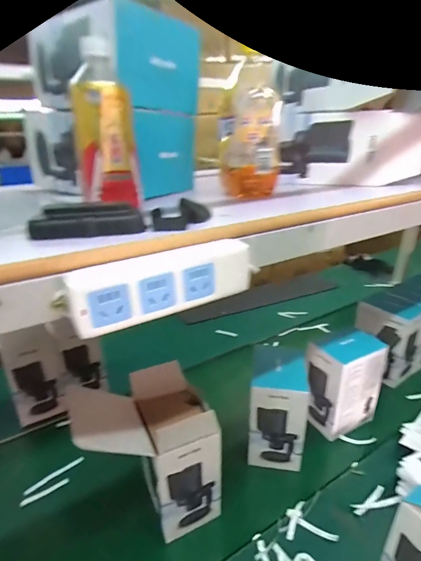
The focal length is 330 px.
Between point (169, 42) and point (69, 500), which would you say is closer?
point (169, 42)

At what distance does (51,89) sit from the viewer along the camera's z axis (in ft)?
1.610

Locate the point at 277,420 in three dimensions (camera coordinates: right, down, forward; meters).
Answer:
(0.143, 0.298, 0.707)

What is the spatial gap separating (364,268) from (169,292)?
5.829 ft

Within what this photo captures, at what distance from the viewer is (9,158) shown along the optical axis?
1.808 m

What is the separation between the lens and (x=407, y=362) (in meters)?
1.004

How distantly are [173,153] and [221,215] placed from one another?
0.148 m

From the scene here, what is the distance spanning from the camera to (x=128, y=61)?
37.8 cm

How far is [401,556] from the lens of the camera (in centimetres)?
48.4

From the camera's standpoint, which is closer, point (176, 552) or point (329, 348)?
point (329, 348)

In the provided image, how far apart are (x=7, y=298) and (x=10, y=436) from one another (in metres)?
0.816

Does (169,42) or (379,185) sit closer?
(169,42)

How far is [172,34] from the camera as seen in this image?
0.426 meters

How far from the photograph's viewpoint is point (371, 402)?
85.3 centimetres

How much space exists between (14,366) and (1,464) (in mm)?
239

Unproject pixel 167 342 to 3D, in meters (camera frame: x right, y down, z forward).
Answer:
(-0.154, 0.222, 1.193)

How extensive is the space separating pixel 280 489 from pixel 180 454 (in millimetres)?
538

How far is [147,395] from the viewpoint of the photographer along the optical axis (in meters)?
0.660

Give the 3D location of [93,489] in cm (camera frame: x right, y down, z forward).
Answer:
(-27.6, 49.2, 78.2)

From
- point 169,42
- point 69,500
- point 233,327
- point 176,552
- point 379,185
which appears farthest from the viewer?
point 233,327

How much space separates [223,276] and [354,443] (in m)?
0.751

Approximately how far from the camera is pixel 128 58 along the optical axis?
377 mm

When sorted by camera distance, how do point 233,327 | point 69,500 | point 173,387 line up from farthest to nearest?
1. point 233,327
2. point 69,500
3. point 173,387
